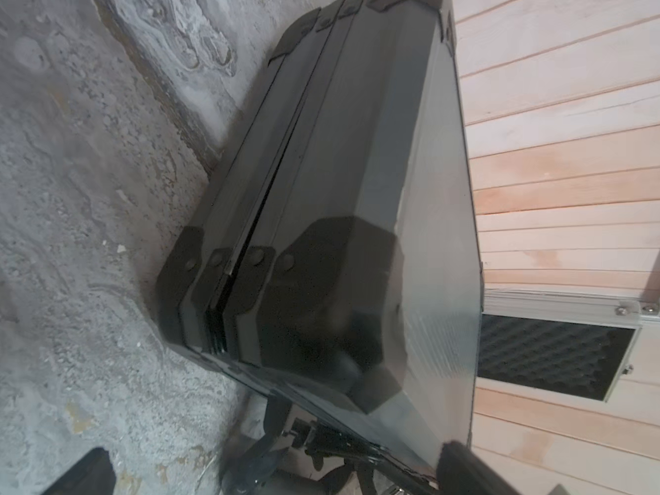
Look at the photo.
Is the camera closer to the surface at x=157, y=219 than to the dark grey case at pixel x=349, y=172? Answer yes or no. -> no
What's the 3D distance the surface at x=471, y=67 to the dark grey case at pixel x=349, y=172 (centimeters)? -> 44.5 cm
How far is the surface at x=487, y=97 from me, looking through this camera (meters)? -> 0.519 m
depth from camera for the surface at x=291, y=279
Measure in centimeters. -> 10.7 cm
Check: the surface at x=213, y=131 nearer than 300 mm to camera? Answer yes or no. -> yes
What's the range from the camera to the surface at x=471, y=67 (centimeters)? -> 48.6 cm
